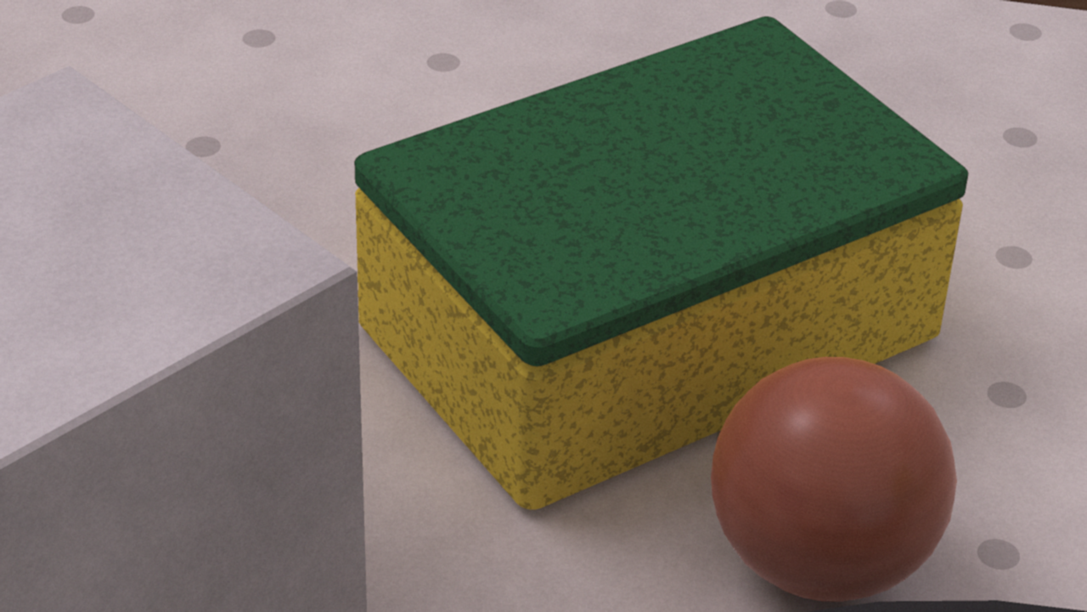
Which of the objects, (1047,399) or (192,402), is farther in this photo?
(1047,399)

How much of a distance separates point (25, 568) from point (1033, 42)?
0.959 feet

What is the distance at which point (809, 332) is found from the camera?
0.414 metres

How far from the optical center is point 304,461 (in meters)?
0.340

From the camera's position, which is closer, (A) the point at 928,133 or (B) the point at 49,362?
(B) the point at 49,362

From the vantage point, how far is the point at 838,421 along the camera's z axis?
0.364 m

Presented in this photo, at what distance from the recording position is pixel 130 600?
0.326m

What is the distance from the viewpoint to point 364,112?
1.612 feet

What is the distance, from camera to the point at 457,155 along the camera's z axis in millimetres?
413

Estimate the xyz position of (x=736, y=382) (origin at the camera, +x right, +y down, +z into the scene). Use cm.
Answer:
(3.4, 1.3, 41.0)

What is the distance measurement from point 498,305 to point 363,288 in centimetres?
5.2

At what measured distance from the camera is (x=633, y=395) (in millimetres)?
396

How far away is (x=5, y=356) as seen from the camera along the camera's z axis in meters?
0.310

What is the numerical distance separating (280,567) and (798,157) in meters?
0.127

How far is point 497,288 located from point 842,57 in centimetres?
15.6

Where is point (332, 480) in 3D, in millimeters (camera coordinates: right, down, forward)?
(-31, 26, 347)

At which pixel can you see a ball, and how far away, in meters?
(833, 478), 0.361 meters

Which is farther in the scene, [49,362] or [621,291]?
[621,291]
